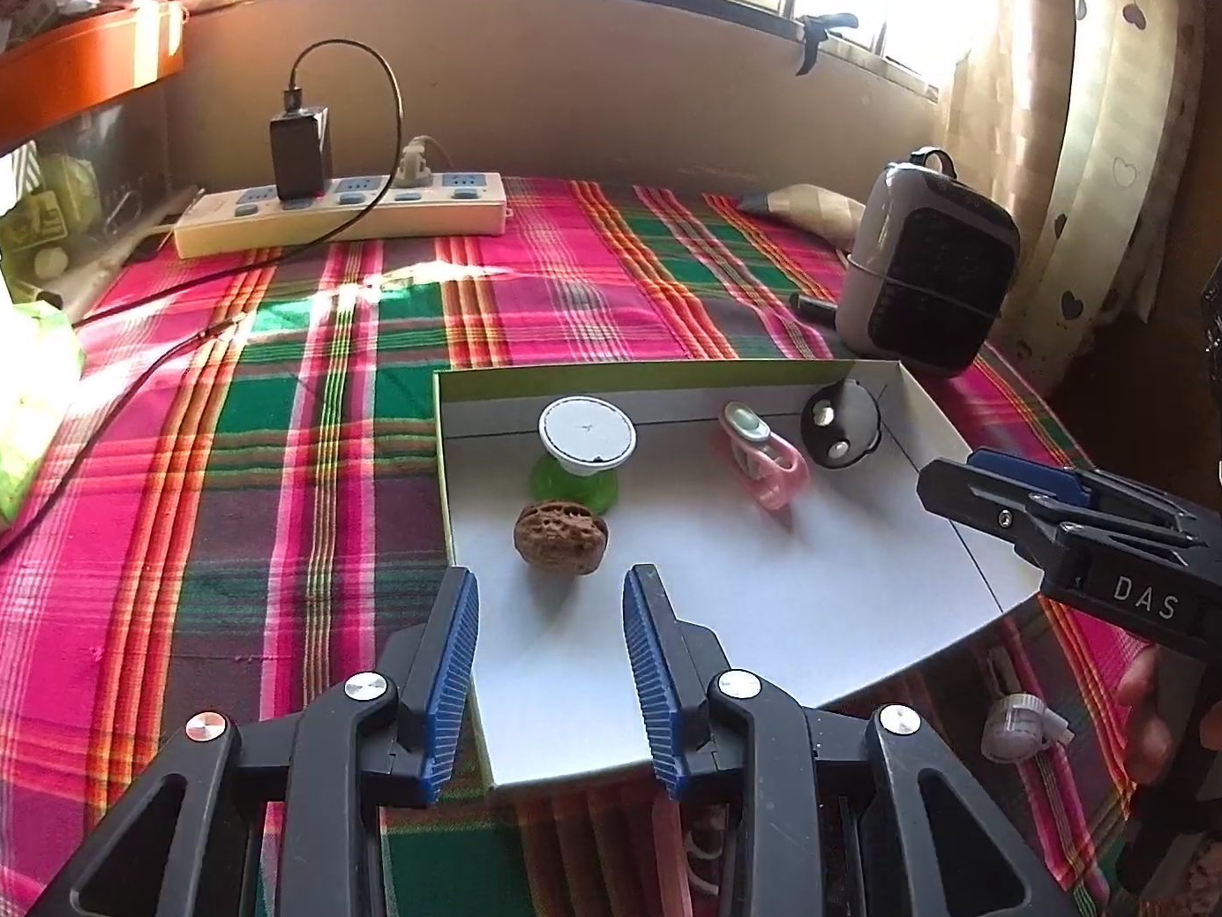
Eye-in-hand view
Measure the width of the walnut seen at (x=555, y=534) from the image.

That'd be about 3.0cm.

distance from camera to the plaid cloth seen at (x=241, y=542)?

About 17.9cm from the camera.

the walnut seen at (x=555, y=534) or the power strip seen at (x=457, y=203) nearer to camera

Pretty sure it's the walnut.

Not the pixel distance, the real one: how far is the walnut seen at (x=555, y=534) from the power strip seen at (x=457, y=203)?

They're about 27.8cm apart.

